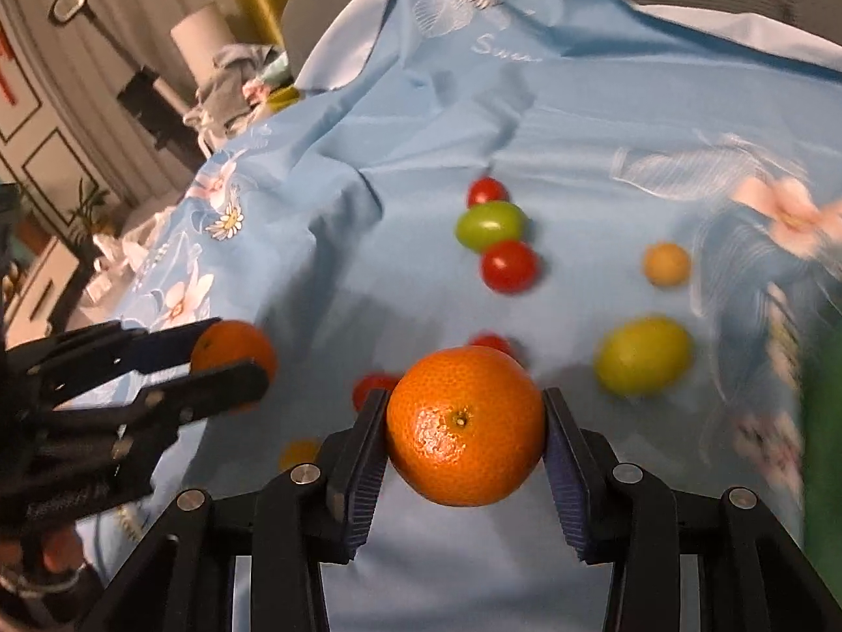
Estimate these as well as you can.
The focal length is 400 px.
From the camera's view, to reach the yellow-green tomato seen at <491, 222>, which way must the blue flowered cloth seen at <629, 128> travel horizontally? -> Left
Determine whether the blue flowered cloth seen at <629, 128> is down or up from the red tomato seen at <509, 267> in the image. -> Up
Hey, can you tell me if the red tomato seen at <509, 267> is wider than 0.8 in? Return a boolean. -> True
